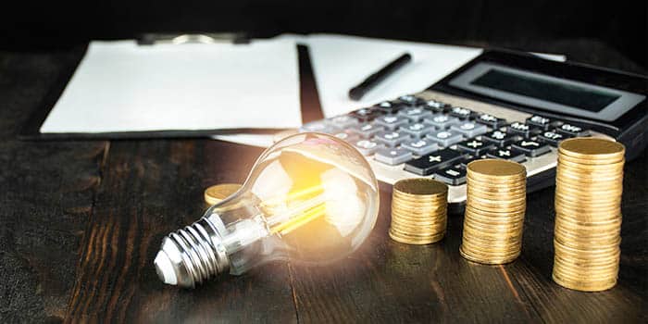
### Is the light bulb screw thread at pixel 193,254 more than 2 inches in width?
No.

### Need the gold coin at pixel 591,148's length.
About 0.8 inches.

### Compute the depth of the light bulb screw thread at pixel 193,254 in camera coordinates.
About 18.9 inches.

